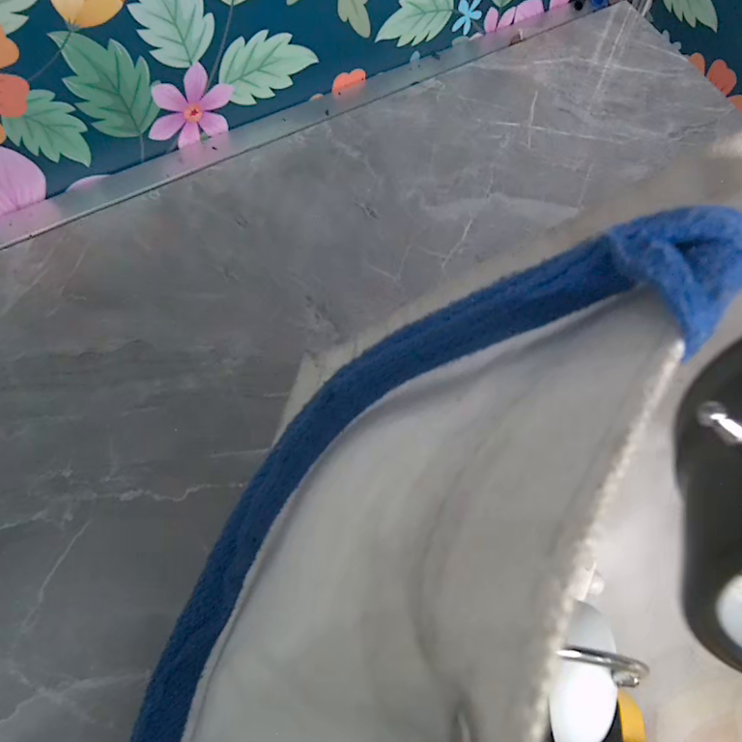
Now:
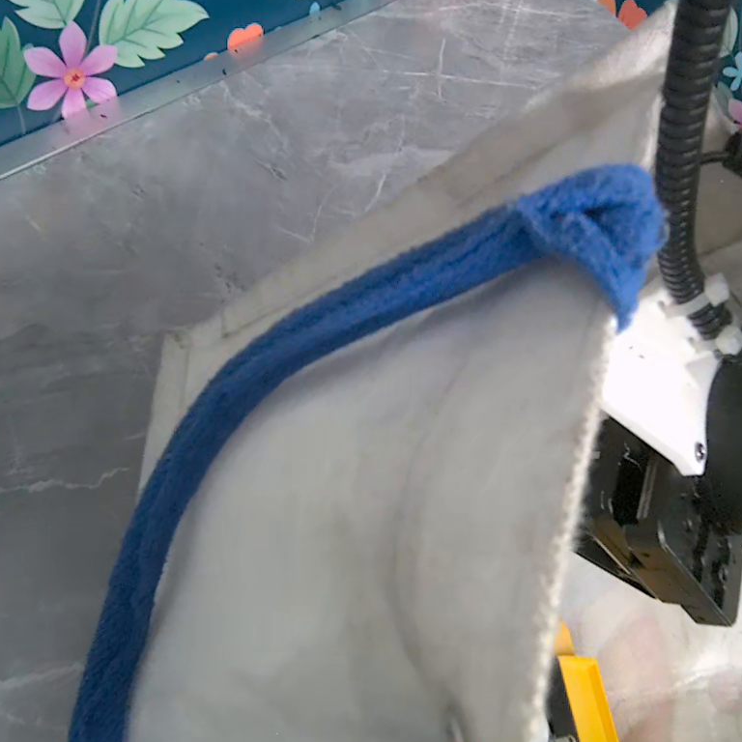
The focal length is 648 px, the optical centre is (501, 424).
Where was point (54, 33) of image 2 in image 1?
[180, 71]
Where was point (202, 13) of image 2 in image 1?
[313, 57]
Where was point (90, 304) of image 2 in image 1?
[189, 325]
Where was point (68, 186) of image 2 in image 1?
[178, 213]
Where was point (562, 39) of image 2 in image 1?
[651, 96]
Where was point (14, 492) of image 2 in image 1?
[107, 498]
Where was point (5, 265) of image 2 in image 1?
[117, 282]
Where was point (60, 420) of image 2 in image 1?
[153, 434]
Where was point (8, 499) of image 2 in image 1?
[100, 505]
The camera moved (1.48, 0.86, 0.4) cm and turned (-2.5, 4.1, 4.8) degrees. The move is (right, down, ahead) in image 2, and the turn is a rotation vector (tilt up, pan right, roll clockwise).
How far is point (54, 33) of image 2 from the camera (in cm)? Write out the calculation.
Same point in image 1: (180, 71)
Lens distortion: small, but non-square pixels can throw off triangulation
Depth ≈ 39.5 cm
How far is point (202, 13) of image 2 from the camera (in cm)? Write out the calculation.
Same point in image 1: (313, 57)
Lens distortion: small, but non-square pixels can throw off triangulation
Depth ≈ 45.8 cm
